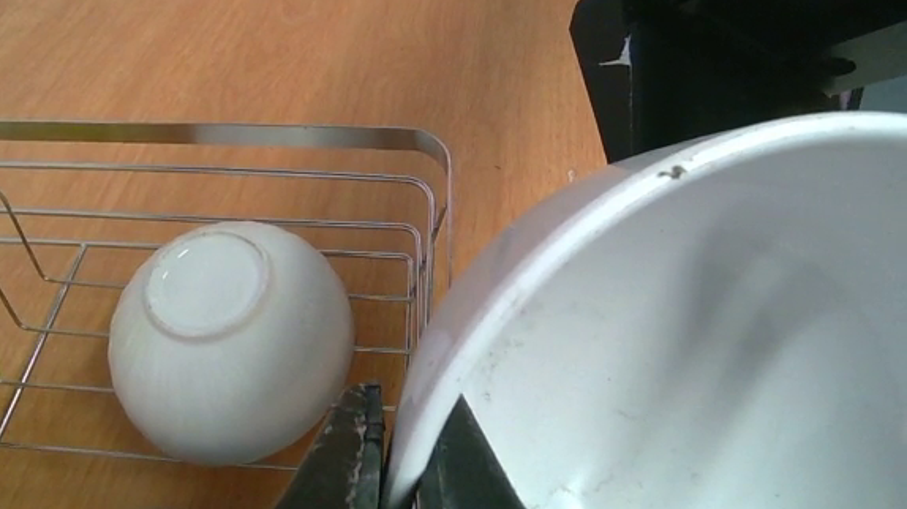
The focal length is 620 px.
**Question:** The white bowl near (231,328) — how wide is it in reality in cm? Round it.
**Answer:** 11

**Question:** Out of the white bowl near (231,328) and the dish rack near (41,214), which one is the farther away?
**Answer:** dish rack

**Question:** How far from the white bowl near (231,328) is the dish rack near (41,214) in cm? Round it.
**Answer:** 23

